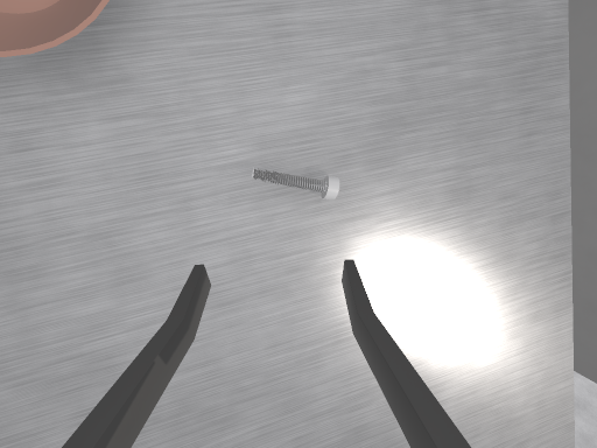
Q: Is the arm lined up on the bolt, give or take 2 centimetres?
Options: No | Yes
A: No
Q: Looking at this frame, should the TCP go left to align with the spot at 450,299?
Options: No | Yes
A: No
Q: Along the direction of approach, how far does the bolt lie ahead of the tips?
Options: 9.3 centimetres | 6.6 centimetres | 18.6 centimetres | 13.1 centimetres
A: 9.3 centimetres
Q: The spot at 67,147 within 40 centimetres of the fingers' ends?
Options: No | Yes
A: Yes
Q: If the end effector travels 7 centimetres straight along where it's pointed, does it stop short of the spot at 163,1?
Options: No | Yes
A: Yes
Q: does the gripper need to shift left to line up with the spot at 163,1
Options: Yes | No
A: Yes
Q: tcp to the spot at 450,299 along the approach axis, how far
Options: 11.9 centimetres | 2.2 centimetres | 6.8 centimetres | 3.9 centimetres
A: 6.8 centimetres
